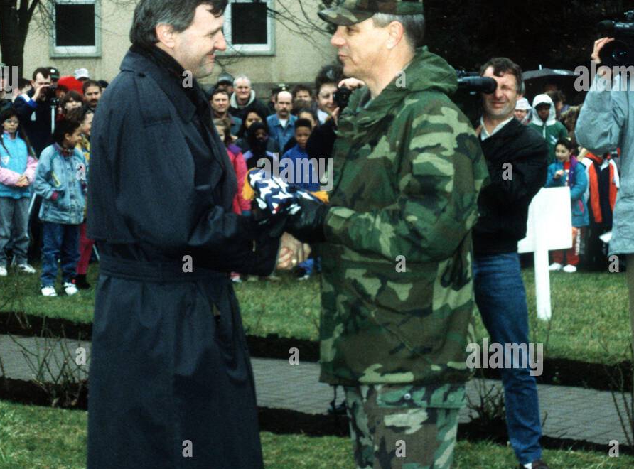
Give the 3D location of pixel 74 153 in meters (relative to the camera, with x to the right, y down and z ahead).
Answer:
(-2.49, -0.83, 12.62)

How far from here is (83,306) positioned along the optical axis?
11.2 meters

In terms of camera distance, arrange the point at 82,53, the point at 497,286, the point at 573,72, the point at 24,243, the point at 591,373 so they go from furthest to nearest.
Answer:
the point at 82,53 > the point at 573,72 > the point at 24,243 > the point at 591,373 > the point at 497,286

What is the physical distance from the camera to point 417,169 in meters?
3.52

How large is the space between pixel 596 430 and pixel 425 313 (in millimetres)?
3814

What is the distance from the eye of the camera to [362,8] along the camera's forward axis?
3.71m

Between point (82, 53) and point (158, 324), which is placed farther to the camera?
point (82, 53)

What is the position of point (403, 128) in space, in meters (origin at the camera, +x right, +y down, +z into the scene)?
(0.25, -0.31, 3.60)

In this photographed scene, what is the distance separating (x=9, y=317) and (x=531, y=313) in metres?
4.58

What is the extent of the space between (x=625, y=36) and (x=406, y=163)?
111 inches

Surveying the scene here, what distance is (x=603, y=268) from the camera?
15.3 metres

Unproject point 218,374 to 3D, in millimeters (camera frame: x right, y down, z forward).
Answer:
(-292, 414, 3653)

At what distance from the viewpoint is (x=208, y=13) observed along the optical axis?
3772mm

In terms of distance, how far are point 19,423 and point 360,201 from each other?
3.98 m

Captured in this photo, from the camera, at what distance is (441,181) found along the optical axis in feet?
11.5

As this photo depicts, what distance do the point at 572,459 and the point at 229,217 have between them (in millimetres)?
3435

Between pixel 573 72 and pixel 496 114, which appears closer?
pixel 496 114

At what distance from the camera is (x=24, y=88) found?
1588 cm

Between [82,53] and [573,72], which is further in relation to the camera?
[82,53]

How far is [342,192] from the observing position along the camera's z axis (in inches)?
146

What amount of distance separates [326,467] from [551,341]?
155 inches

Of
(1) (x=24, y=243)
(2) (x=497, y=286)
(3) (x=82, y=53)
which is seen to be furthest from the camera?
(3) (x=82, y=53)

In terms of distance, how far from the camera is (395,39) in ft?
12.3
